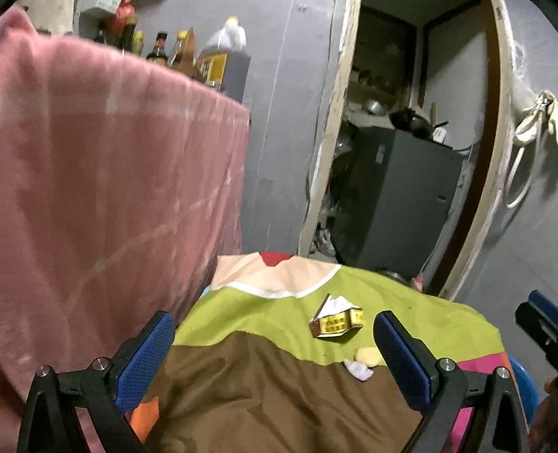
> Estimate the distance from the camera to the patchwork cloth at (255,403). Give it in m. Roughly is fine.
About 0.15m
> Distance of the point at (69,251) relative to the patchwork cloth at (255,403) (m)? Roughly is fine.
About 0.17m
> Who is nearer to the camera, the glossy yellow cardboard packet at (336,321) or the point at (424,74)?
The glossy yellow cardboard packet at (336,321)
